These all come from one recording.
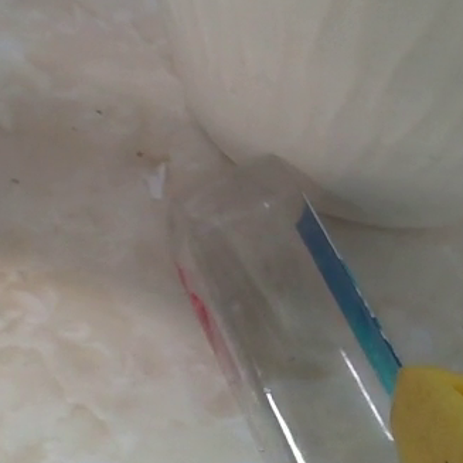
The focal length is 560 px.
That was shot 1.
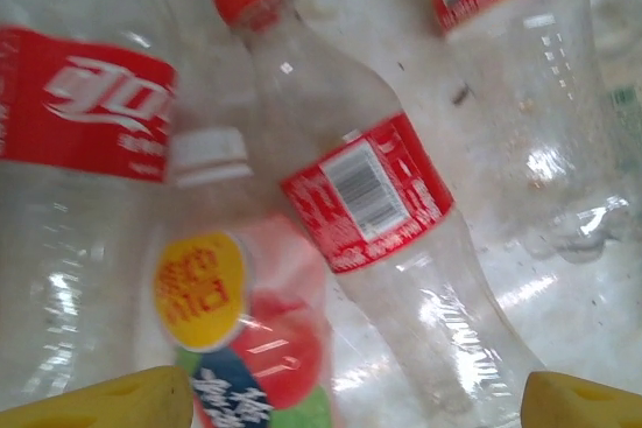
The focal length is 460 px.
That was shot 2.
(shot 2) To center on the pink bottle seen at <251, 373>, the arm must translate left.
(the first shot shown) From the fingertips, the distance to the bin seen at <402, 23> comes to 8.7 centimeters.
